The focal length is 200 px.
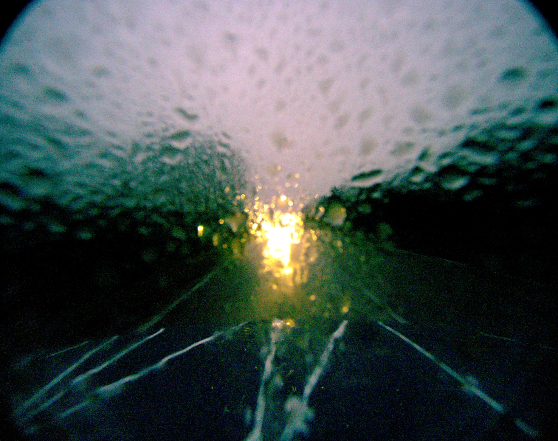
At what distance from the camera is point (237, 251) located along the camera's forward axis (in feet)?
35.3

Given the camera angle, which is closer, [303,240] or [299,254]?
[299,254]

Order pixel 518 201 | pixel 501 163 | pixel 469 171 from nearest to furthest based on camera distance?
pixel 518 201 → pixel 501 163 → pixel 469 171

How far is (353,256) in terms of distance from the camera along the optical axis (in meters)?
8.73

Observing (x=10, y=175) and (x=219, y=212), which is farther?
(x=219, y=212)

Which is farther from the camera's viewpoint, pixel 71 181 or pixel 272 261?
pixel 71 181

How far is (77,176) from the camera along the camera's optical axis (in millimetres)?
22561

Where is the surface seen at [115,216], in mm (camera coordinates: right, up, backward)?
(-18154, 643, -21625)

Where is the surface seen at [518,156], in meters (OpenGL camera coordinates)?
(11.23, 3.10, -9.24)

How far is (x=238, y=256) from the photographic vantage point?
9.53 m

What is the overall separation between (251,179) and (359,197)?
2129 cm

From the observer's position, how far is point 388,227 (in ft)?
59.2

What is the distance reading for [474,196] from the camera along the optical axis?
11.0 metres

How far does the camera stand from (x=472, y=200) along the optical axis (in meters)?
10.8

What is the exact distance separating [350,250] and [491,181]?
825cm

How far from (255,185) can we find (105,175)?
78.4 feet

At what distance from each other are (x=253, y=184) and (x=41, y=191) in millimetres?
29412

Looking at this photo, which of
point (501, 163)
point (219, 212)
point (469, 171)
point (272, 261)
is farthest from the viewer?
point (219, 212)

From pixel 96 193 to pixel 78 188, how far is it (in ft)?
16.1

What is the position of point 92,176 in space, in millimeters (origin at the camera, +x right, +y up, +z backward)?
(-23791, 5786, -24795)

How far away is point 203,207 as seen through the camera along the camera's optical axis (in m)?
43.0

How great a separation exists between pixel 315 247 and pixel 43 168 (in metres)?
26.4

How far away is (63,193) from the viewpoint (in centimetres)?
1921
